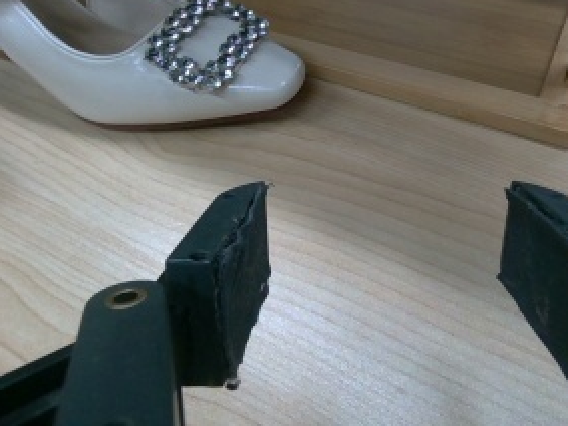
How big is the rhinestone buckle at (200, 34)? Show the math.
Physical size ≈ 4.0 cm
Edge pixels: (173, 12), (238, 66)
Size in pixels = √((238 - 173)² + (66 - 12)²) = 85 px
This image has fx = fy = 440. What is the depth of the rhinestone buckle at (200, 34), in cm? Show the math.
Distance = focal length × physical size / size in pixels = 440 × 4.0 / 85 = 20.7 cm
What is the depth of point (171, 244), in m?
0.174
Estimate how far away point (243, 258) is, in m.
0.080
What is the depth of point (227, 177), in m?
0.197
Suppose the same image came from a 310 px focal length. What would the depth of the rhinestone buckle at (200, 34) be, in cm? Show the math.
Distance = focal length × physical size / size in pixels = 310 × 4.0 / 85 = 14.6 cm
